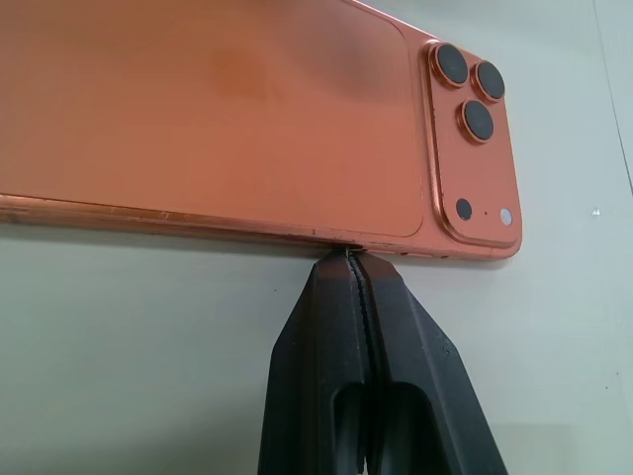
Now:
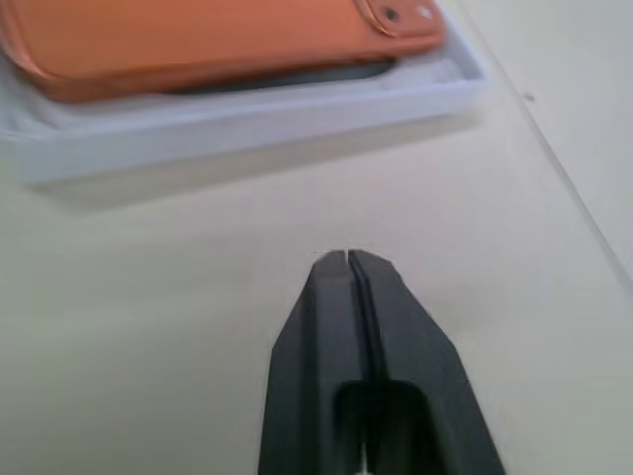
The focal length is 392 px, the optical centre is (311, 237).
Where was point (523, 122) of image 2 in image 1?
out of view
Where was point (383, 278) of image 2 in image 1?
on the gripper
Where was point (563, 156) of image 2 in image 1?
out of view
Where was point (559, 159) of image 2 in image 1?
out of view
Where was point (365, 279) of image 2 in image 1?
on the gripper
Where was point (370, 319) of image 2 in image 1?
on the gripper
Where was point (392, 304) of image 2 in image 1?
on the gripper
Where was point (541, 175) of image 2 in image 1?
out of view
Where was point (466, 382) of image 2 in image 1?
on the gripper
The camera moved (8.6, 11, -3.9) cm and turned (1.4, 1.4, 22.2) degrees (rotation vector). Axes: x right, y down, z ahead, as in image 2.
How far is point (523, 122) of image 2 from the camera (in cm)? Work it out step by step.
Match in image 1: out of view, so can't triangulate
Depth ≈ 22.1 cm
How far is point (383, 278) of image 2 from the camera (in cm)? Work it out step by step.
Match in image 1: it moves with the camera, so can't triangulate
Depth ≈ 7.7 cm
